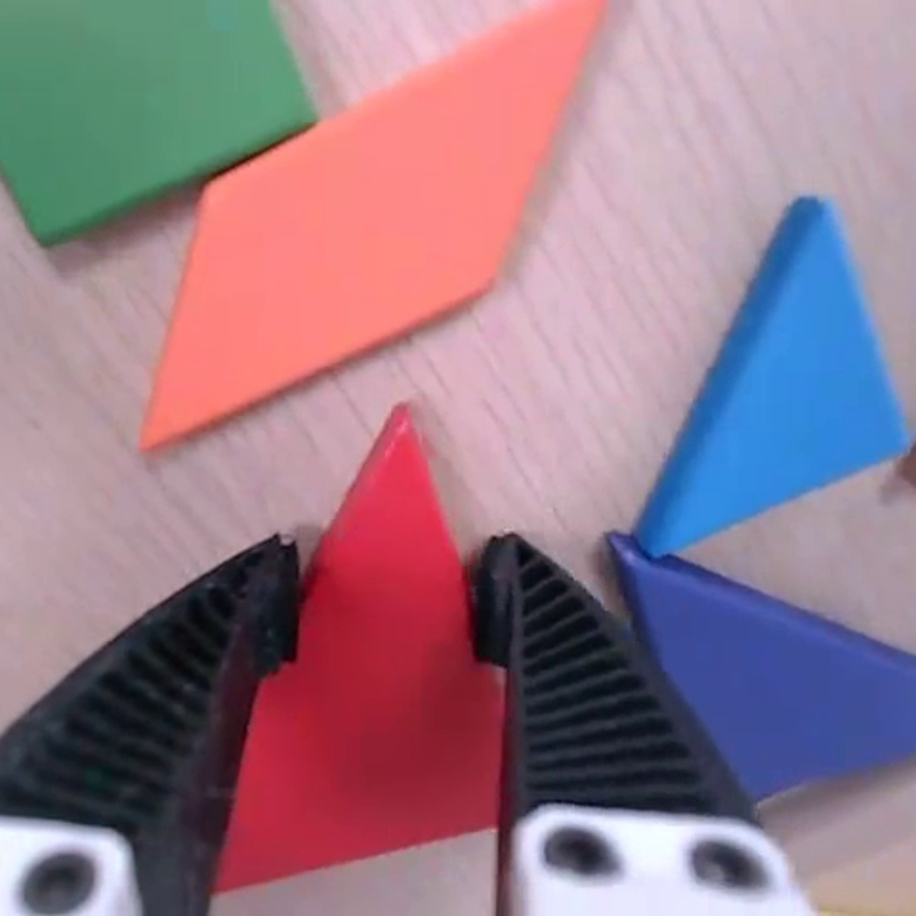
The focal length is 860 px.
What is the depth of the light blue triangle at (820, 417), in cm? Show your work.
True span ~ 2.7 cm
Edge pixels: (714, 366), (898, 454)
Span in pixels = sqrt((898 - 714)**2 + (454 - 366)**2) = 204 px
Depth = focal length * true span / span in pixels = 860 * 2.7 / 204 = 11.4 cm
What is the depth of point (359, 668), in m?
0.13
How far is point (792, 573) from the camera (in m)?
0.12
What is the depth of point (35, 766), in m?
0.09
